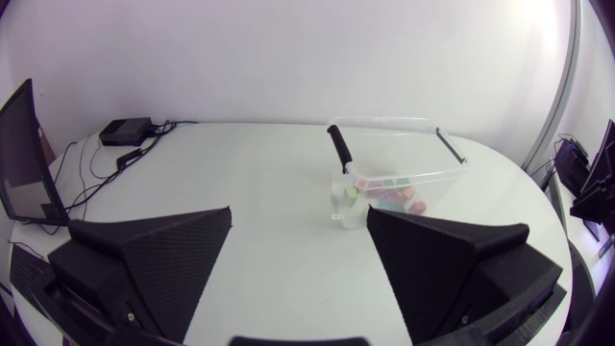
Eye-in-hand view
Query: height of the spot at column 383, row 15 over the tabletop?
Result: Roughly 15.5 in.
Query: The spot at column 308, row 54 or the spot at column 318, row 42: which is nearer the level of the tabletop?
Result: The spot at column 308, row 54.
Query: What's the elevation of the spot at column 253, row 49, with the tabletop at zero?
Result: Roughly 10.3 in.
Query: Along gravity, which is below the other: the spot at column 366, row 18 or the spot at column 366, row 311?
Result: The spot at column 366, row 311.
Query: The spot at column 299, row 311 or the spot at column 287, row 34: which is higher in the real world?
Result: The spot at column 287, row 34.
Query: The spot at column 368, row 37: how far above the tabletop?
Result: Roughly 12.5 in.
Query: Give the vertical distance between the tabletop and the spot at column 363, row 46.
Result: Roughly 11.2 in.
